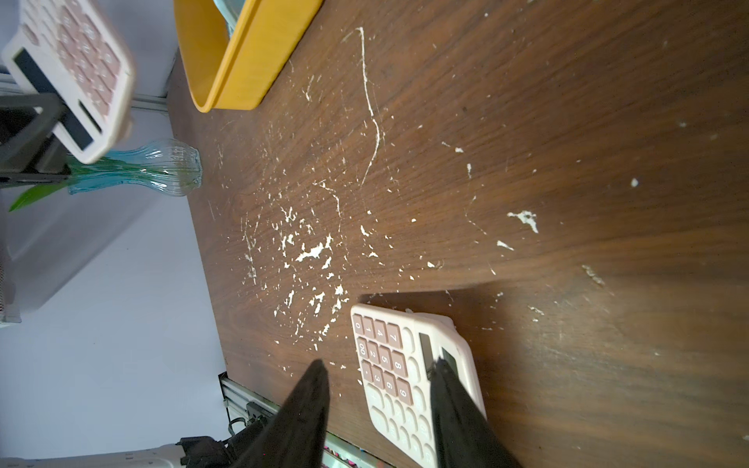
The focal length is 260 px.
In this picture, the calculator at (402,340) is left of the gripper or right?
right

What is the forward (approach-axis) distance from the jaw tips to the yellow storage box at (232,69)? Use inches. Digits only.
9.2

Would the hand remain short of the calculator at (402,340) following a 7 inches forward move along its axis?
No.

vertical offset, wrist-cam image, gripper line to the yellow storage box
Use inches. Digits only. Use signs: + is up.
4.1

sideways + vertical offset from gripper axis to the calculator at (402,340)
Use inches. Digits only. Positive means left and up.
(-0.8, -3.0)

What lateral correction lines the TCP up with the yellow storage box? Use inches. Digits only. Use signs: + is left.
5.6

